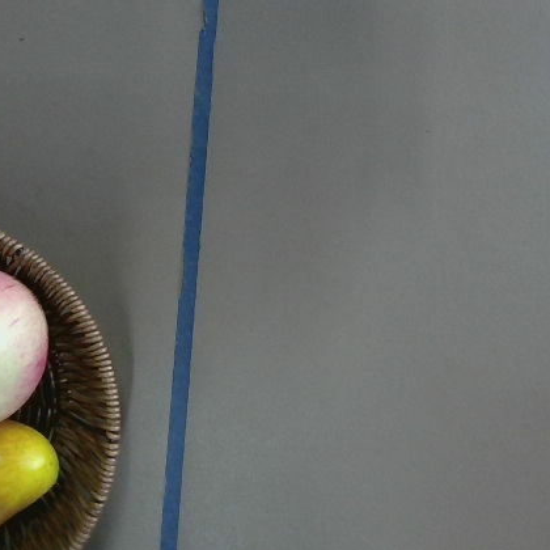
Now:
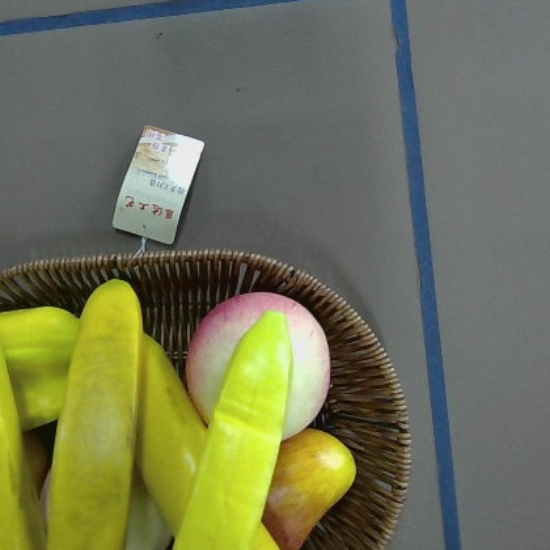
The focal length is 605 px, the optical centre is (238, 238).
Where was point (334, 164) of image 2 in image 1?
[113, 141]
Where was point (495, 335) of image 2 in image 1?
[250, 353]
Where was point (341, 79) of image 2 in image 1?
[136, 48]
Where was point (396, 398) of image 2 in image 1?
[109, 405]
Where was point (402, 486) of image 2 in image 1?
[100, 499]
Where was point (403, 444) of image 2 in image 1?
[108, 455]
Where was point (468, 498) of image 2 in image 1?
[191, 518]
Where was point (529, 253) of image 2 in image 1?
[301, 272]
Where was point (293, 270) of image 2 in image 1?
[21, 248]
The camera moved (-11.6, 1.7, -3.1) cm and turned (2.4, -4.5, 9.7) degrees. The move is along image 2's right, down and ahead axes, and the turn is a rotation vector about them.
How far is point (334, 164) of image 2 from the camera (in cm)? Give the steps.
In image 1: (113, 141)
Lens distortion: small
Corrected for the turn = (113, 141) rotated by (-2.4, 4.5, -9.7) degrees = (150, 186)
Disparity in x = 150 − 334 = -184 px
Pixels from centre = 150 − 238 = -88 px
Depth = (focal length × move right − pixels from centre × move ahead) / disparity = (605 × (-11.6) − (-88) × (-3.1)) / (-184) = (-7018 − 272.8) / (-184) = -7290.8 / (-184) = 39.6 cm
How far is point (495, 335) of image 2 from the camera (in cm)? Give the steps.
In image 1: (250, 353)
Lens distortion: small
Corrected for the turn = (250, 353) rotated by (-2.4, 4.5, -9.7) degrees = (320, 372)
Disparity in x = 320 − 495 = -175 px
Pixels from centre = 320 − 238 = 82 px
Depth = (focal length × move right − pixels from centre × move ahead) / disparity = (605 × (-11.6) − 82 × (-3.1)) / (-175) = (-7018 − (-254.2)) / (-175) = -6763.8 / (-175) = 38.7 cm
